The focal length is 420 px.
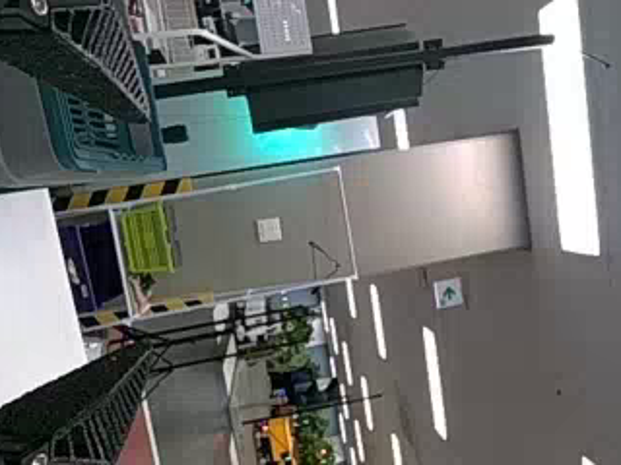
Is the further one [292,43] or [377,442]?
[377,442]

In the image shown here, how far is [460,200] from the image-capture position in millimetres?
2456

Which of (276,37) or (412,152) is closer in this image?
(276,37)

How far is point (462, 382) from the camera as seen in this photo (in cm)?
375.2

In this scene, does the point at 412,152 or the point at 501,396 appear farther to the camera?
the point at 501,396

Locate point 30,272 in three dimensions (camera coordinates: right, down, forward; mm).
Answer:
(-456, 65, 692)

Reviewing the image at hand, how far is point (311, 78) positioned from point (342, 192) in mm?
759

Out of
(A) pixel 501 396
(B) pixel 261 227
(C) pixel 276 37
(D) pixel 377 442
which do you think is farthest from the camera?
(D) pixel 377 442

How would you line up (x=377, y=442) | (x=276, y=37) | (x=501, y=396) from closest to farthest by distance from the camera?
1. (x=276, y=37)
2. (x=501, y=396)
3. (x=377, y=442)

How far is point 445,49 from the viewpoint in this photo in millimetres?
1598

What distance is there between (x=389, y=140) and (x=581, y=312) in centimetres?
275.6

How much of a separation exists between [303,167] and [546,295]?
5.299ft

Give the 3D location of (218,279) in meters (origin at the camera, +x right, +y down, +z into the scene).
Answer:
(-0.514, 0.265, 2.373)

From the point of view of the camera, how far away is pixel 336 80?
1.638 m

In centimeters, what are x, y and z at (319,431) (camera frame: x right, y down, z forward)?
(13.3, 299.6, 633.7)

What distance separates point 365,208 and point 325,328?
411.9 cm

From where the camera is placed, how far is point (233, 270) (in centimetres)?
237.6

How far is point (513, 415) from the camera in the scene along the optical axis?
301.3 centimetres

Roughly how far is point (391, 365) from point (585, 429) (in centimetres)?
359.0

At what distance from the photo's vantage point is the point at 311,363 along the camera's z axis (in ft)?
21.411

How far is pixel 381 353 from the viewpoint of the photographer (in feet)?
19.074

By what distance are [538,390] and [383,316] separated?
3235 millimetres

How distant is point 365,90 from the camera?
5.506ft
